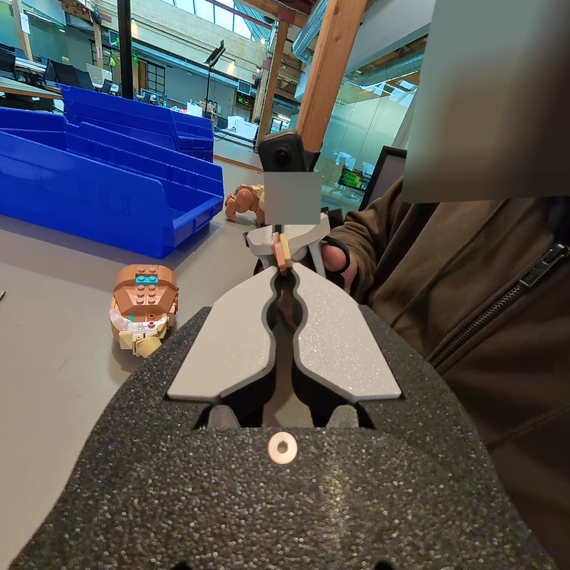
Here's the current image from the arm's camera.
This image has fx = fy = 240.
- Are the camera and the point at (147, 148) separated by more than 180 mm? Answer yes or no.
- Yes
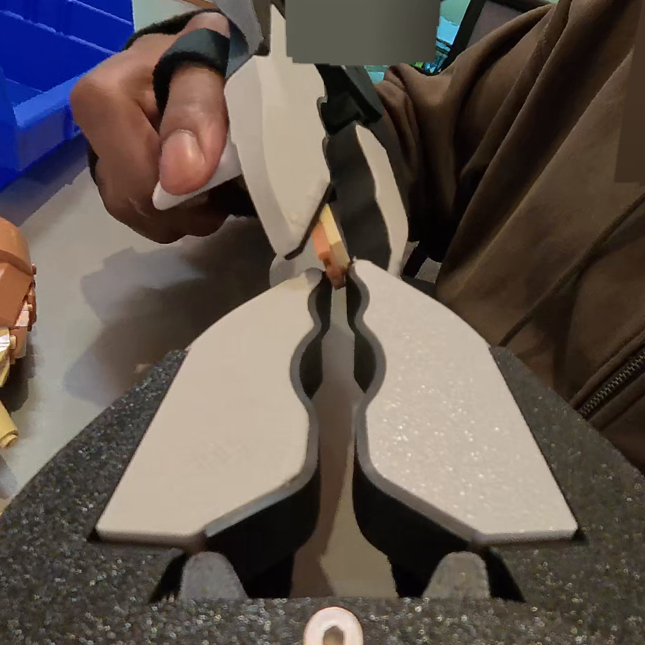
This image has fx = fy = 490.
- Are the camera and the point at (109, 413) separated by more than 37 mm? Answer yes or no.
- Yes
